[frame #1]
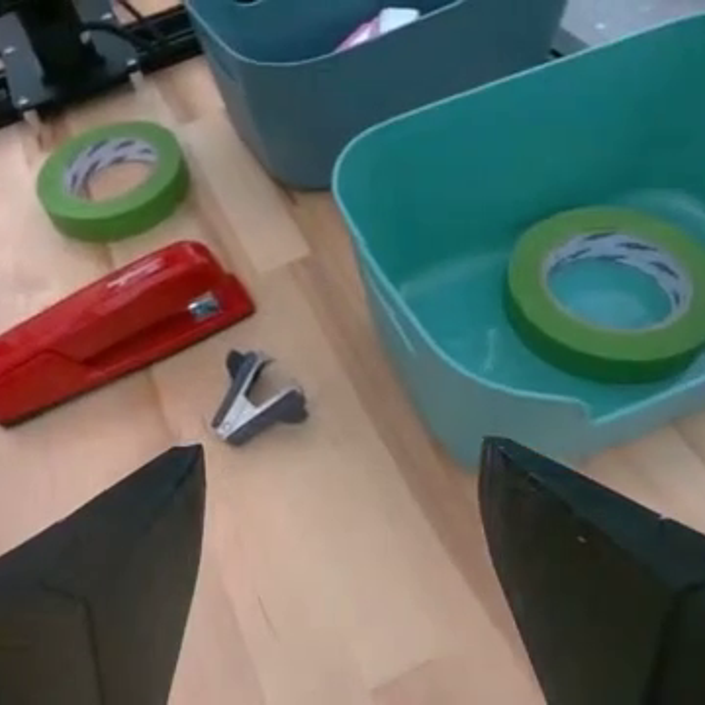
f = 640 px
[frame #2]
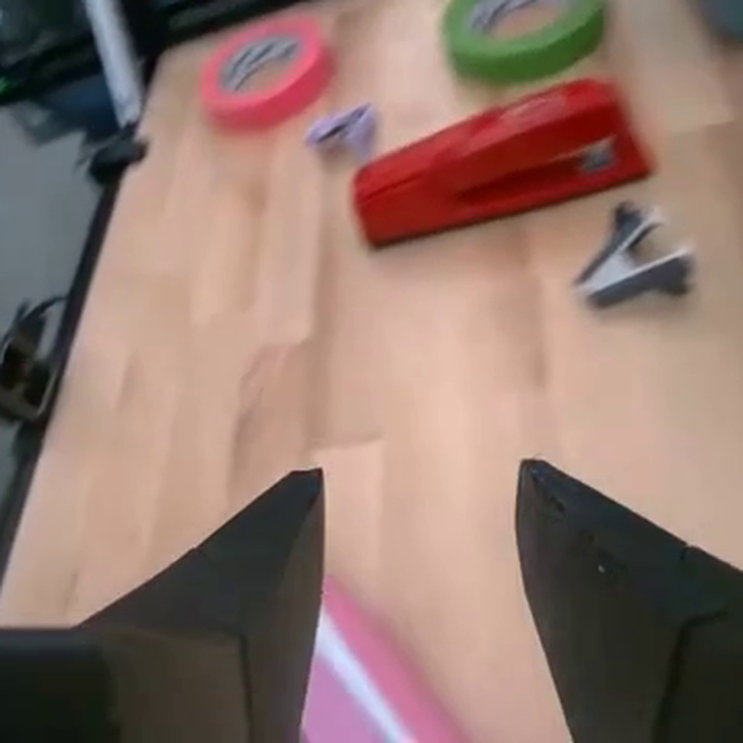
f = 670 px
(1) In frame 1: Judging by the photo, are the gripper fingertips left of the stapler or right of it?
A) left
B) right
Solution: B)
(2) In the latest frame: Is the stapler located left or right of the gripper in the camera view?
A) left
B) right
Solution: B)
